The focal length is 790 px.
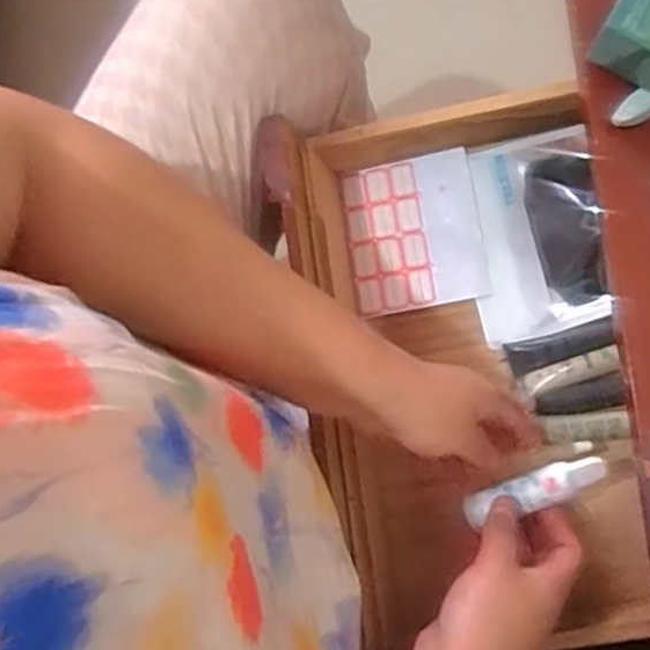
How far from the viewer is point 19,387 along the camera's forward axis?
0.281 meters

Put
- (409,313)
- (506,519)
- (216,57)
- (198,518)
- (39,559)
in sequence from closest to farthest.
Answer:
1. (39,559)
2. (198,518)
3. (506,519)
4. (216,57)
5. (409,313)

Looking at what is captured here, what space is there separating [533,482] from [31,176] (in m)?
0.347

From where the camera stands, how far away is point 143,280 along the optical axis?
0.405 metres

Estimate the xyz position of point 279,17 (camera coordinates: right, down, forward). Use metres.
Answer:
(-0.033, -0.222, 0.558)

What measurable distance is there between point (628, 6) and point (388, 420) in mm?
275

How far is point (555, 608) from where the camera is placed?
0.465 meters

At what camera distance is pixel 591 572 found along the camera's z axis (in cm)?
54.8

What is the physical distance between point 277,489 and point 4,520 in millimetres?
191

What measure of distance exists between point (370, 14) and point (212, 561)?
0.829 meters

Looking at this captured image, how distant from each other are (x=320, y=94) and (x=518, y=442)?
29.6 centimetres

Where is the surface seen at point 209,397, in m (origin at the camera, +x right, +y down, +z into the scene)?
(-0.053, 0.033, 0.391)

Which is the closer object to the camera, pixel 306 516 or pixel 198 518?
pixel 198 518

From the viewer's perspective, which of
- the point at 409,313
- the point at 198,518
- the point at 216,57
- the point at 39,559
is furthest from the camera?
the point at 409,313

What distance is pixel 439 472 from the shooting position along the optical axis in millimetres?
583

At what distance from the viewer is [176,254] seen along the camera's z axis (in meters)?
0.411

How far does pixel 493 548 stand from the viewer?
471mm

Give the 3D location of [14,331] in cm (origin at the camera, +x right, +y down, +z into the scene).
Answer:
(-10.7, 0.1, 29.4)

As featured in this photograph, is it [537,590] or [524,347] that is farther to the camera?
[524,347]

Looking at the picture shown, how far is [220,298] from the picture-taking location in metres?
0.417

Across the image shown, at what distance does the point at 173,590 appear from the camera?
1.010ft

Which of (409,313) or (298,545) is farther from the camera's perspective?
(409,313)

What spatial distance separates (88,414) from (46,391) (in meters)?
0.017
